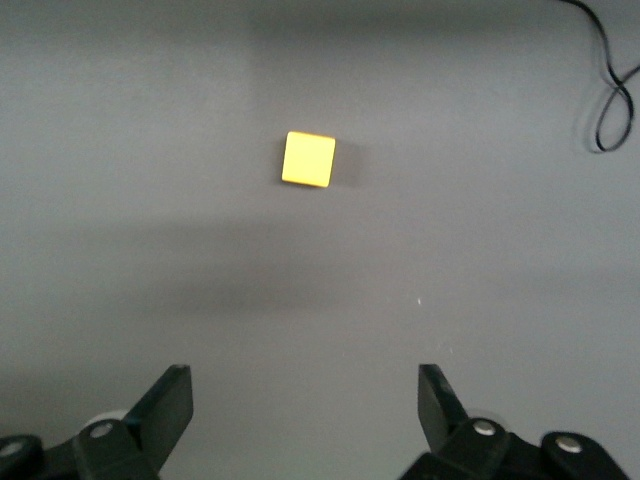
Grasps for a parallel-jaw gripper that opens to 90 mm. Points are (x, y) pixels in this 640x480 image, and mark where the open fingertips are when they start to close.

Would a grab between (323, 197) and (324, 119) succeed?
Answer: Yes

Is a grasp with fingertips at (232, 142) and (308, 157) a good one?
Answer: No

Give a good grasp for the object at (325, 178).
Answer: [[279, 152], [341, 163]]

